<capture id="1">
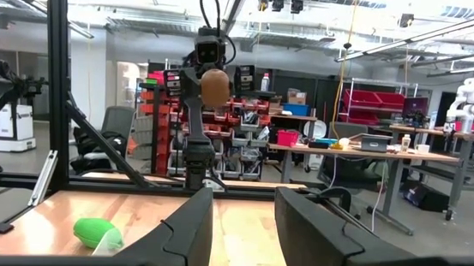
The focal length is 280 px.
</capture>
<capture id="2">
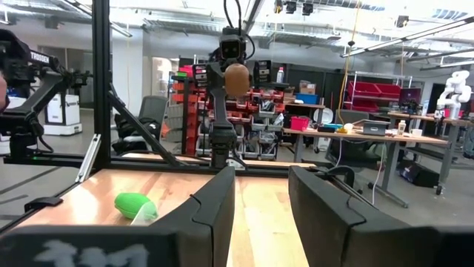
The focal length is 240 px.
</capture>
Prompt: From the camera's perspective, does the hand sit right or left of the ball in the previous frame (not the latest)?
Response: right

